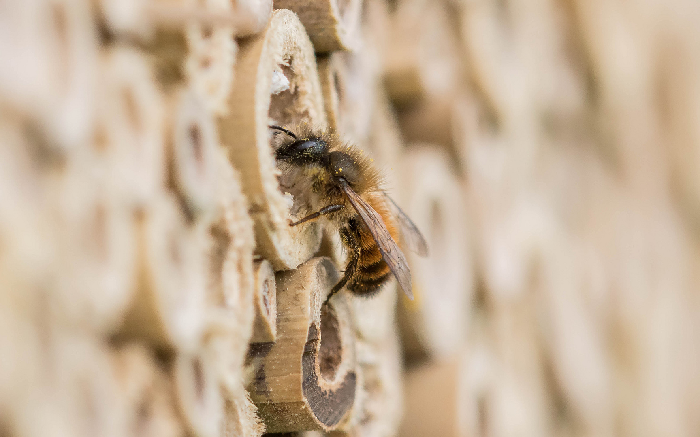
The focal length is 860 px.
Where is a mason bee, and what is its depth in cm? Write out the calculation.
Position in the image: (348, 205)
Opposite edges: (294, 127), (411, 299)
Span in the image = √((411 - 294)² + (299 - 127)²) = 208 px
Actual span ≈ 1.4 cm
Distance = focal length × actual span / span in the image = 860 × 1.4 / 208 = 5.8 cm
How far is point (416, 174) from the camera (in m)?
0.07
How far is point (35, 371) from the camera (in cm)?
4.0
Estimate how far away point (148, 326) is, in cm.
4.5
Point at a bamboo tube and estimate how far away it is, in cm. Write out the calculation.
Position in the image: (255, 132)
Opposite edges: (274, 12), (276, 268)
Span in the image = √((276 - 274)² + (268 - 12)²) = 256 px
Actual span ≈ 1.4 cm
Distance = focal length × actual span / span in the image = 860 × 1.4 / 256 = 4.7 cm
